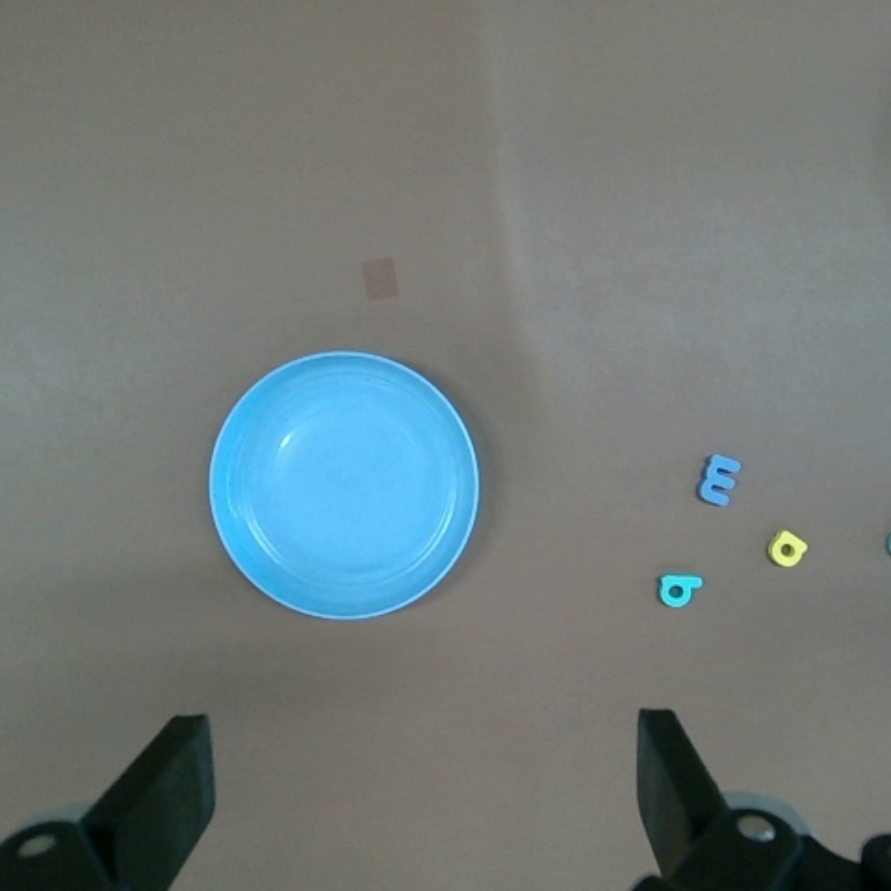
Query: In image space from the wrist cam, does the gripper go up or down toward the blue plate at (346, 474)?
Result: up
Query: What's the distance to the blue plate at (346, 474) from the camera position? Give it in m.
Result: 0.546
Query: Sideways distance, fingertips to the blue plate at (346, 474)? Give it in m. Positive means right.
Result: -0.087
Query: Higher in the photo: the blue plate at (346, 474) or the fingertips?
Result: the blue plate at (346, 474)
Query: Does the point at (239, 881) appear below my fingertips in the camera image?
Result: yes
